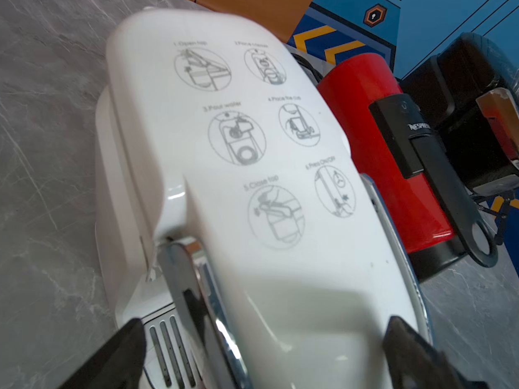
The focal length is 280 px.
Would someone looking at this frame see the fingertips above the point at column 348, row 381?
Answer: yes
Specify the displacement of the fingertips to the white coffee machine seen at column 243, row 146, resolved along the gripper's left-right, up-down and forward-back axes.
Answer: 0.9 cm left; 4.6 cm up; 4.4 cm forward
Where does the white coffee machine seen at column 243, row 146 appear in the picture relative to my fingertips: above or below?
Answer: above
